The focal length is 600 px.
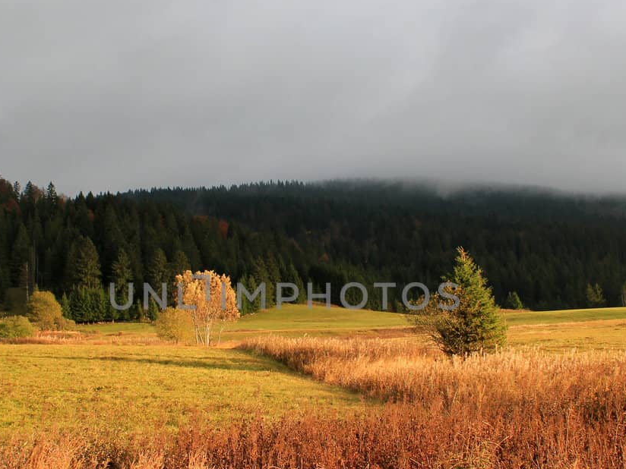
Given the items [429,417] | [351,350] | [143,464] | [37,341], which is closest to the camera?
[143,464]

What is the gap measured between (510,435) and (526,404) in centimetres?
294

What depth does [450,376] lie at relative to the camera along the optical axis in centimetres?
1466

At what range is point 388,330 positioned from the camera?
6453 centimetres

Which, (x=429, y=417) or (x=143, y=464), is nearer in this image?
(x=143, y=464)

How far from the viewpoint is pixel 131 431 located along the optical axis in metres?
9.84

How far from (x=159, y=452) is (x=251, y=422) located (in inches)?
142

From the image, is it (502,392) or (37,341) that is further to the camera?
(37,341)

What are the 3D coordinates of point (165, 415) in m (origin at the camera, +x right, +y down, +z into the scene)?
(-3.10, 3.84, 12.15)

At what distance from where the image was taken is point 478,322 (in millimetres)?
22317

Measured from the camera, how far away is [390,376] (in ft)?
56.3

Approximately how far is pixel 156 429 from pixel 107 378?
10110 millimetres

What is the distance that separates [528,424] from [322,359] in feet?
61.0

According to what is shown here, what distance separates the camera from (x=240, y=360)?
29.7 meters

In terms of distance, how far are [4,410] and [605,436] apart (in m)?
12.0

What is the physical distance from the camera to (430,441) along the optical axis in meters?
6.93

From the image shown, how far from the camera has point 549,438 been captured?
6.74 meters

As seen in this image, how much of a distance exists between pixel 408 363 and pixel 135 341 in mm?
41336

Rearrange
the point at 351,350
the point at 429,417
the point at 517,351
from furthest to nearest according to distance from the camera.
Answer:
the point at 351,350, the point at 517,351, the point at 429,417

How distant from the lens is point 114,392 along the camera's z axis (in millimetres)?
15645

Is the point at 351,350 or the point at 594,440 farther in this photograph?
the point at 351,350

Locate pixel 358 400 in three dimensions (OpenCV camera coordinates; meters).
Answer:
(1.15, 4.26, 14.93)

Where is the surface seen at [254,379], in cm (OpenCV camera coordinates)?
(-196, 494, 1965)
